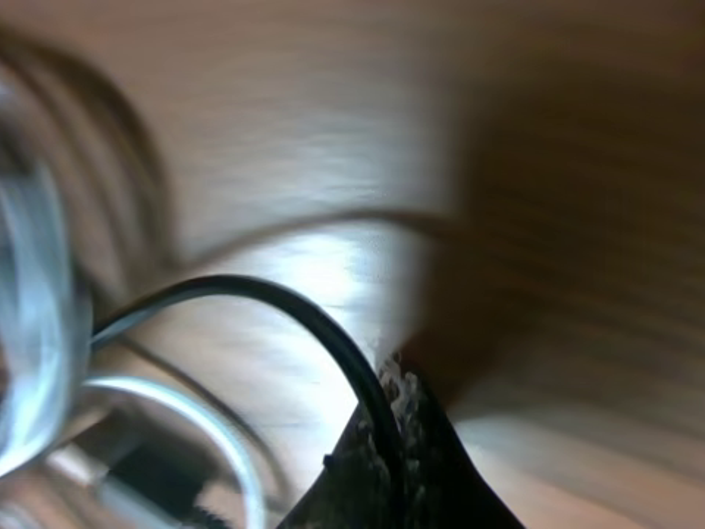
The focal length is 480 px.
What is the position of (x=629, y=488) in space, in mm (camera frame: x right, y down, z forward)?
(54, 44, 89)

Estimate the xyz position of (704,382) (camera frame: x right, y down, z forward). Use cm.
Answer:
(6.0, 2.0, 7.7)

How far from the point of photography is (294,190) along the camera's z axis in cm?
8.6

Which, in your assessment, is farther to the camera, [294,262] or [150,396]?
[150,396]

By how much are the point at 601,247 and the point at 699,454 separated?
4.5cm

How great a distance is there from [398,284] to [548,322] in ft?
0.089

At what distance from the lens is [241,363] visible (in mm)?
104

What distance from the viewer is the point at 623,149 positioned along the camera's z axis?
0.223 feet

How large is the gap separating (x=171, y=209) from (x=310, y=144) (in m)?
0.032

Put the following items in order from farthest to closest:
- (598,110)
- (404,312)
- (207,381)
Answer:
1. (207,381)
2. (404,312)
3. (598,110)

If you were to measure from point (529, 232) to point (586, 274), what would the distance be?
0.012 meters

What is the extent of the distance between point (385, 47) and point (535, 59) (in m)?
0.022

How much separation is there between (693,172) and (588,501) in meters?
0.067

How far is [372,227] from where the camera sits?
84 mm

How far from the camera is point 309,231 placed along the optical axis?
88mm

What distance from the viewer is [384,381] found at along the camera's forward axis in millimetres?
95

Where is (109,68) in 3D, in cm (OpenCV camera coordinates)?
(-4.3, -3.5, 8.7)

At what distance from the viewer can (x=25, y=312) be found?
115 mm

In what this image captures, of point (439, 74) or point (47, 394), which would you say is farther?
point (47, 394)

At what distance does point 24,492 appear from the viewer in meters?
0.143

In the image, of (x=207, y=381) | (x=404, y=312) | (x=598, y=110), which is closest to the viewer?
(x=598, y=110)

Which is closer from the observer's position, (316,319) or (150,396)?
(316,319)

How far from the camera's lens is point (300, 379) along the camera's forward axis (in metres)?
0.101
